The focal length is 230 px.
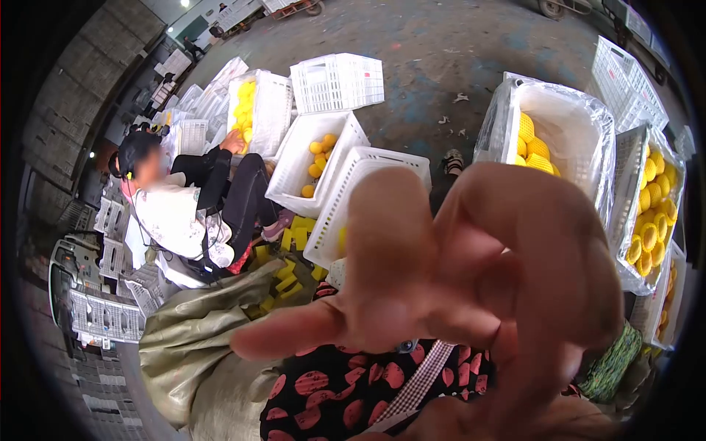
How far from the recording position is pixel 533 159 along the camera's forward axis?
0.456 metres

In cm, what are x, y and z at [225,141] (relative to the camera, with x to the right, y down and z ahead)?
(-61.8, -33.1, 90.4)

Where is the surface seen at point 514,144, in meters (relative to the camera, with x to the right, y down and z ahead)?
(0.368, -0.158, 0.418)

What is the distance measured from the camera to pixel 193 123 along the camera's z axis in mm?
1306

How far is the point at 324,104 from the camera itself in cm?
90.2

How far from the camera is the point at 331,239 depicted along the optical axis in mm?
831

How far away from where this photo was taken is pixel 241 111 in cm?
99.7

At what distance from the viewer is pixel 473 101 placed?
981mm

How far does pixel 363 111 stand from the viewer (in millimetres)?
1161

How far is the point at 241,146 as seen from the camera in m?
0.889

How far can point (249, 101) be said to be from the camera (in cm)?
93.7
